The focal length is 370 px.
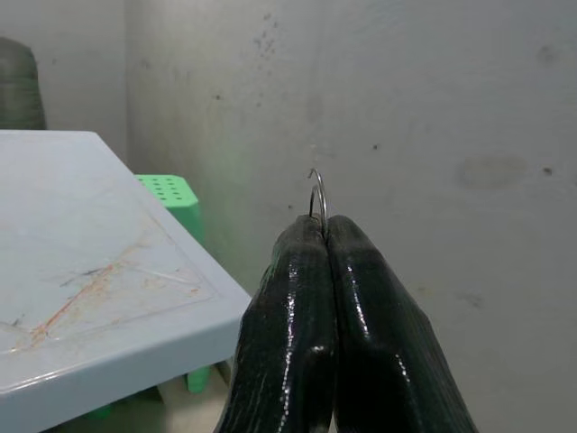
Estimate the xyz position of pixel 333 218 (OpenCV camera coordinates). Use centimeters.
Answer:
(1.1, 0.2, 9.4)

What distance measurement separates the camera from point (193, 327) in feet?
0.96

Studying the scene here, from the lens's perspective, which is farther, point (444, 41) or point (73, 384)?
point (444, 41)

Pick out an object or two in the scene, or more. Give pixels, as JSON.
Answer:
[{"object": "thin metal key ring", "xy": [317, 193]}]

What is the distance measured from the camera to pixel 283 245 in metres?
0.08

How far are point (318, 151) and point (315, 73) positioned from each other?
14.3cm

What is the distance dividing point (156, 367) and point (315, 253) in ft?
0.80

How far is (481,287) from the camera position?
17.98 inches

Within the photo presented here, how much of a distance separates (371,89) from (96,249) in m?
0.44

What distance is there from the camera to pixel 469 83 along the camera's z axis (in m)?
0.45

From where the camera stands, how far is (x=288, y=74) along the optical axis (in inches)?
29.61

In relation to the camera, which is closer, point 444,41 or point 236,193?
point 444,41

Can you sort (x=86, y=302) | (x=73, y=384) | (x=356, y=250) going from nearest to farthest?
(x=356, y=250) < (x=73, y=384) < (x=86, y=302)

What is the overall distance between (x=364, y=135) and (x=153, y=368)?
17.96 inches

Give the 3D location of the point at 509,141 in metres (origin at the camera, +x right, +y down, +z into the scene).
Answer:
(0.251, -0.078, 0.417)

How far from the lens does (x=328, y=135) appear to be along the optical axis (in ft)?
2.19

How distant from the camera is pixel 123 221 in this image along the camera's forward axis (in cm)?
45.5

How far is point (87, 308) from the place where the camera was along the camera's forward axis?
30.0cm
